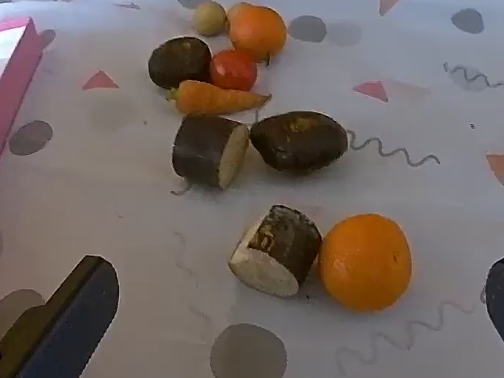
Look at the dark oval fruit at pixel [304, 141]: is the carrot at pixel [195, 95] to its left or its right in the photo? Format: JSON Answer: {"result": "left"}
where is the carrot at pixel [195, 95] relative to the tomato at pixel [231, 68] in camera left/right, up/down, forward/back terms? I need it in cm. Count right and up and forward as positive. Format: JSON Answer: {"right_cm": -1.9, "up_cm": -1.8, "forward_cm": -1.9}
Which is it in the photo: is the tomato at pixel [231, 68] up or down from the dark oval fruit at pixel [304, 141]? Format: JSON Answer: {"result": "up"}
